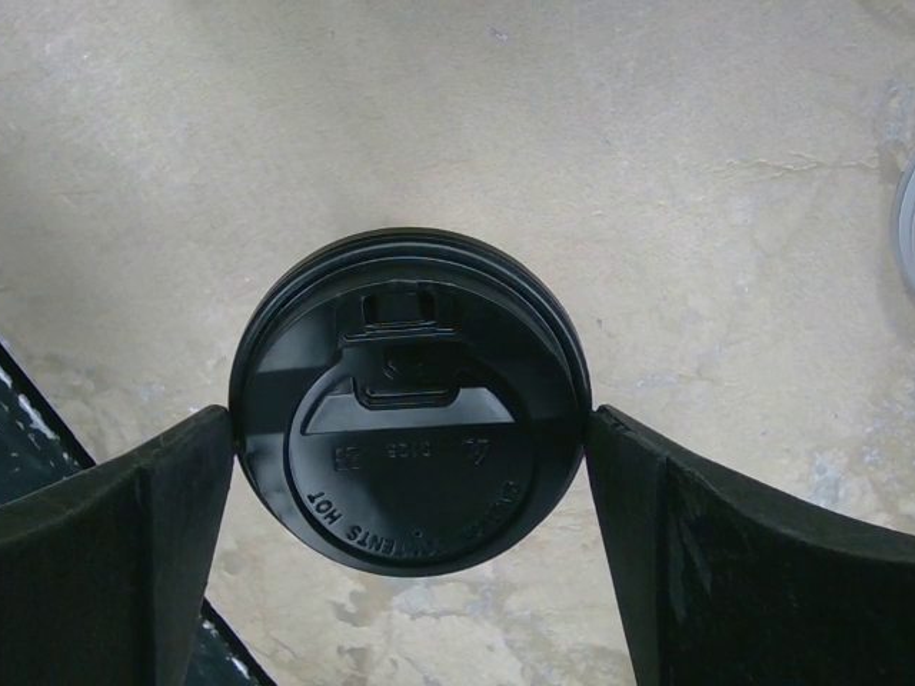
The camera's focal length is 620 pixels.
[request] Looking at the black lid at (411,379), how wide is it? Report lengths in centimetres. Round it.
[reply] 8 centimetres
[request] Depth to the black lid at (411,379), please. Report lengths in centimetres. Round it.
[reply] 14 centimetres
